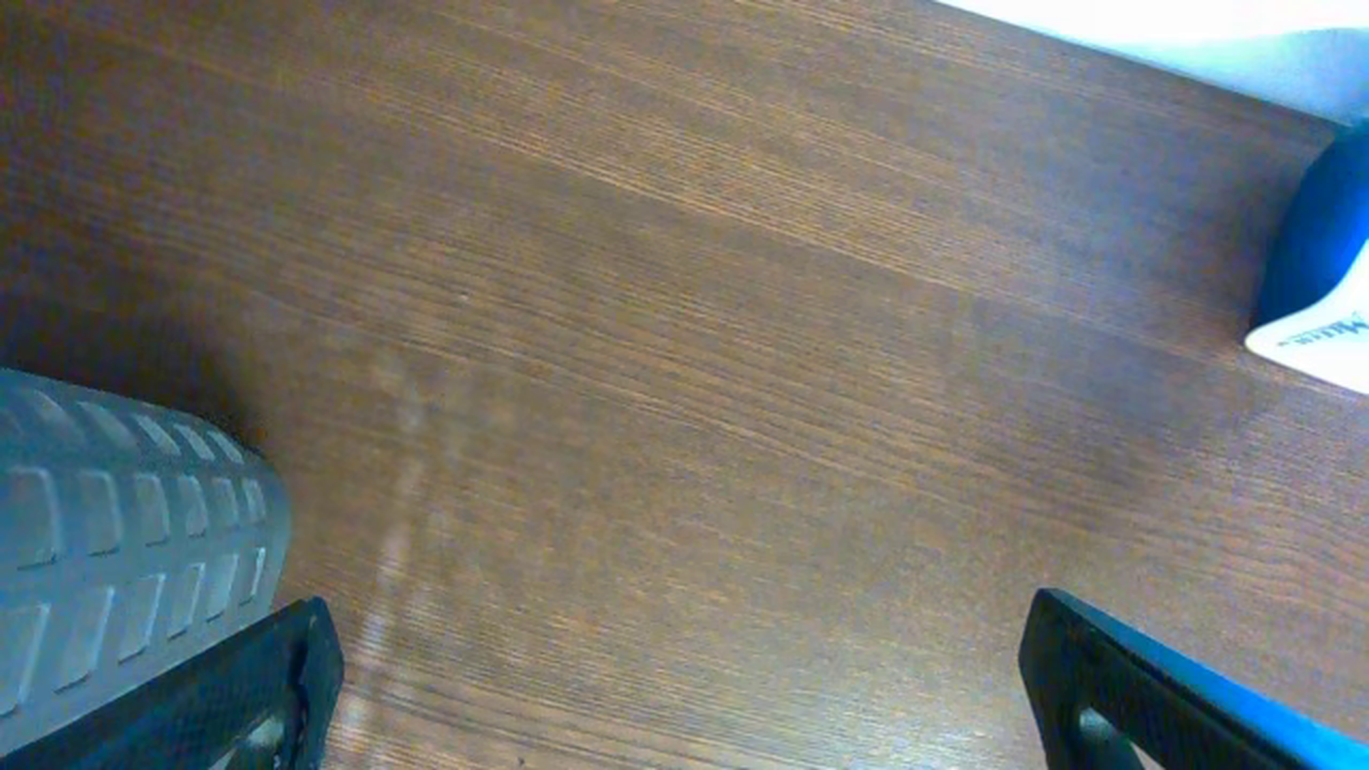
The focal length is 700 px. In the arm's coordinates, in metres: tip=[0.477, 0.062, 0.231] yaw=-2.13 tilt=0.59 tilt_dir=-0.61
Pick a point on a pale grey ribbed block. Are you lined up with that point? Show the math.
Pale grey ribbed block: at (129, 557)
Going straight down, the gripper lands at: (662, 523)
Gap right in the image: about -0.154 m
Gap up in the image: about -0.004 m
Image right, in the arm's axes = (cos(yaw), sin(yaw)) = (cos(-2.13), sin(-2.13)) = (-0.531, -0.848)
Image up, in the arm's axes = (-sin(yaw), cos(yaw)) = (0.848, -0.531)
Move = gap right * image right + gap up * image up = -0.154 * (-0.531, -0.848) + (-0.004) * (0.848, -0.531) = (0.078, 0.133) m
New position = tip + move = (0.477, 0.062) + (0.078, 0.133) = (0.555, 0.195) m
Distance to move = sqrt(0.078^2 + 0.133^2) = 0.154 m
Lined up (within 0.02 m)? 0.154 >= 0.02, so no
